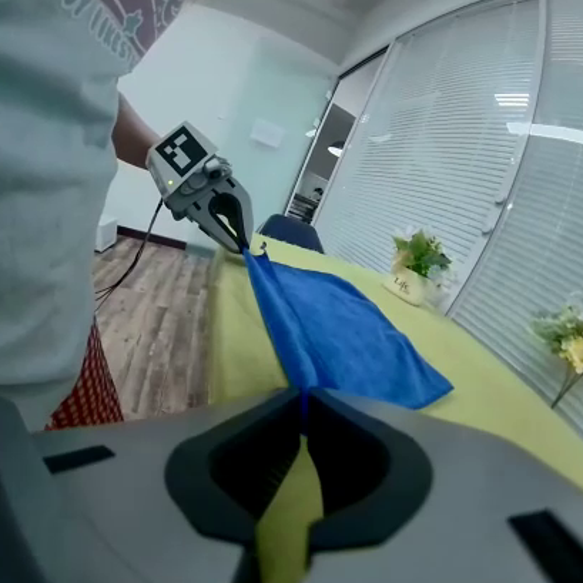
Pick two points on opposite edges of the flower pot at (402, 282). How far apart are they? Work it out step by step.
Actual size ~ 10.8 cm
Endpoints: (386, 275), (423, 293)
Size in the image = sqrt((423 - 386)**2 + (293 - 275)**2) = 41 px
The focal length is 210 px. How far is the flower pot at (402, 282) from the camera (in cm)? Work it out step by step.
Depth = focal length * actual size / size in the image = 210 * 10.8 / 41 = 55.3 cm
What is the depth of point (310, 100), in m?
1.792
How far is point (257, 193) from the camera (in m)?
2.101
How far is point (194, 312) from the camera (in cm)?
136.4
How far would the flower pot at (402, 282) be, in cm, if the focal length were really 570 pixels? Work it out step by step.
Depth = focal length * actual size / size in the image = 570 * 10.8 / 41 = 150.1 cm
